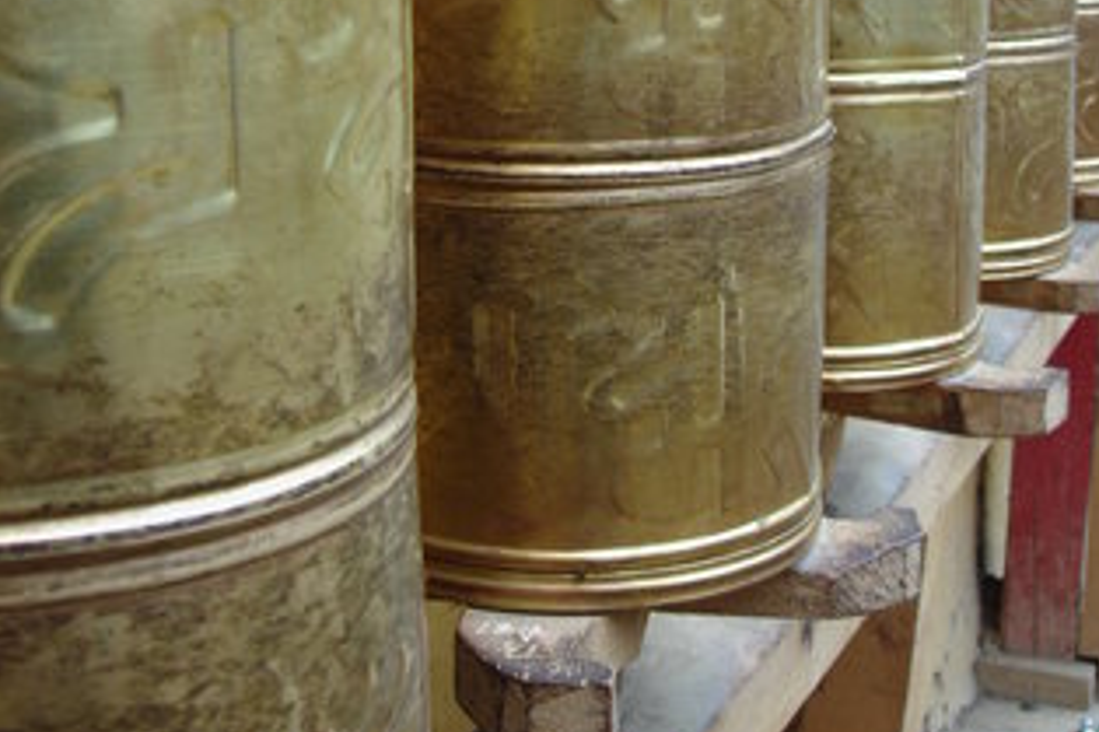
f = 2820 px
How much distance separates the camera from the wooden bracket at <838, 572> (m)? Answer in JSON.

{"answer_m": 1.7}

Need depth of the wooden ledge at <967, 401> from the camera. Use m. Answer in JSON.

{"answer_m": 2.0}

